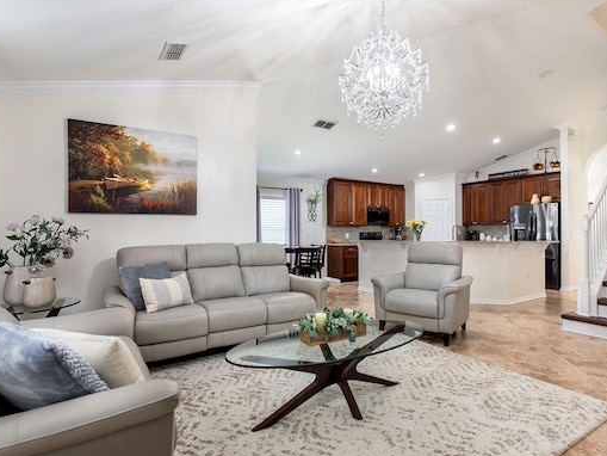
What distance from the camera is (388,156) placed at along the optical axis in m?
7.20

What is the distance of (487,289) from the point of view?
5267 mm

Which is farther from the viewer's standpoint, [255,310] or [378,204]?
[378,204]

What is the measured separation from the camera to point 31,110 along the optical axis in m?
3.48

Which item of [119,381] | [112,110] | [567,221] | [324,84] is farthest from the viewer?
[567,221]

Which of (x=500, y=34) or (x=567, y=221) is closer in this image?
(x=500, y=34)

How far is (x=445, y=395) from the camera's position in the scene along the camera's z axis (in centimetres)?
239

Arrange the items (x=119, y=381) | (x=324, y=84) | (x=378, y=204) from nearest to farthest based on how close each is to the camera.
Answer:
(x=119, y=381), (x=324, y=84), (x=378, y=204)

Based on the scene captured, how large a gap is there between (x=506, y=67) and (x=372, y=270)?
11.8 ft

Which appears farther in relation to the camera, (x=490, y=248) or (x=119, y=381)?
(x=490, y=248)

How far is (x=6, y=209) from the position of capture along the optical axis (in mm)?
3381

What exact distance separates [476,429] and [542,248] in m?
4.74

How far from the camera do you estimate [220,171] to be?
4264 mm

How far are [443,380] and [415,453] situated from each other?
0.97 meters

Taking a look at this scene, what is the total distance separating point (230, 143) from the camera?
431 centimetres

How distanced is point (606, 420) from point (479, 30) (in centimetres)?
379

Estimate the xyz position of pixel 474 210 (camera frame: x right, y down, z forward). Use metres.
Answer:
(3.98, -0.40, 8.29)

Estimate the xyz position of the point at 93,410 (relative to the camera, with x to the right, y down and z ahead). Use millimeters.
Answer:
(-601, 521, 1040)

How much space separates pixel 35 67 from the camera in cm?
318

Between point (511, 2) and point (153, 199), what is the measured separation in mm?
4120

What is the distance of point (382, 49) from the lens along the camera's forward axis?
123 inches

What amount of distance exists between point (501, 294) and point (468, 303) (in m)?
1.88

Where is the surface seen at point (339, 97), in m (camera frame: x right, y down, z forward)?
(0.49, -1.77, 4.86)
